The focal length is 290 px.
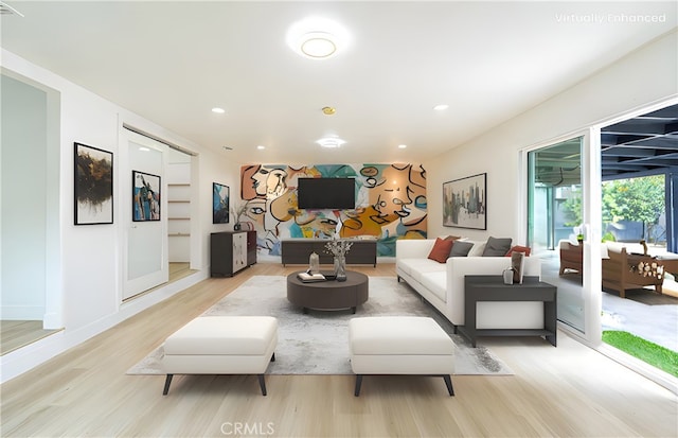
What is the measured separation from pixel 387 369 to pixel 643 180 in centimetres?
697

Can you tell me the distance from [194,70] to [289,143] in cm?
274

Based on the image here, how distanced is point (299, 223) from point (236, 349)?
17.8ft

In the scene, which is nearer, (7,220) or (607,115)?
(607,115)

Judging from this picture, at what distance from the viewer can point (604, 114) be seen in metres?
2.62

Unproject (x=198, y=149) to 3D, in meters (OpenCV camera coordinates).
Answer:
(-2.66, -1.32, 5.46)

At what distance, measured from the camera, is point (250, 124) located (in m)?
4.17

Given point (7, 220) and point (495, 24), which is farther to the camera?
point (7, 220)

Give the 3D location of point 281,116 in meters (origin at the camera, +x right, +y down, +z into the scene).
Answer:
(-0.76, -1.36, 3.81)

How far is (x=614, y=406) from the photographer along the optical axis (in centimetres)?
191

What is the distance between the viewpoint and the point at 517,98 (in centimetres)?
320

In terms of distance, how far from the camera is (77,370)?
2379 mm

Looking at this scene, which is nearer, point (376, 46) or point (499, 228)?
point (376, 46)

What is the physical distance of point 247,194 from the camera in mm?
7461

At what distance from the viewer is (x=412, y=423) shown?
1.76 meters

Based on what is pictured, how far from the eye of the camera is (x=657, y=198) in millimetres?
5277

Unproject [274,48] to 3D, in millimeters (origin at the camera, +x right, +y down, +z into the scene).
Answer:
(-495, -1317, 2229)

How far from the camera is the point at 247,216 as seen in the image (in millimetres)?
7422

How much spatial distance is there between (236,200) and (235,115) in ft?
12.8

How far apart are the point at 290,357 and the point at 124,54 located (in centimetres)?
289

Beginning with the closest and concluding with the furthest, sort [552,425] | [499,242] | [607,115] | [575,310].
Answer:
[552,425], [607,115], [575,310], [499,242]

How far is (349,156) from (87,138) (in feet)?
14.8

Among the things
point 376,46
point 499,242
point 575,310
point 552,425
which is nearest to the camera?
point 552,425
